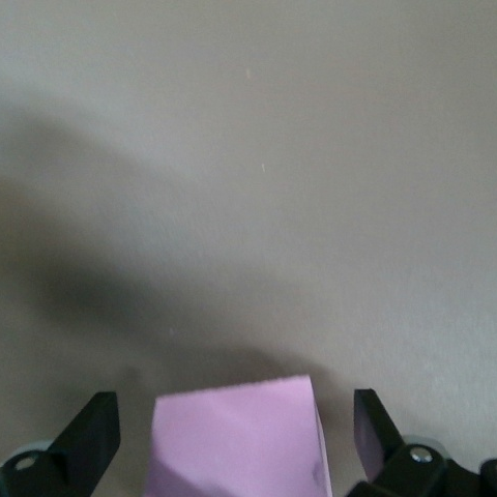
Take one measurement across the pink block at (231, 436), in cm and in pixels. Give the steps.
Actual span ≈ 6.1 cm
Edge pixels: (151, 436), (321, 436)
Span in pixels = 321 − 151 = 170 px
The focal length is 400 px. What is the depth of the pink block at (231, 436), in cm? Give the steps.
Distance from the camera = focal length × actual span / span in pixels = 400 × 6.1 / 170 = 14.4 cm
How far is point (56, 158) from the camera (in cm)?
22.4
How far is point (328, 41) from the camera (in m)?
0.22
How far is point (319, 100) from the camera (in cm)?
21.2
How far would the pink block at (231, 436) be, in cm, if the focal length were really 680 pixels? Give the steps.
Distance from the camera = focal length × actual span / span in pixels = 680 × 6.1 / 170 = 24.4 cm
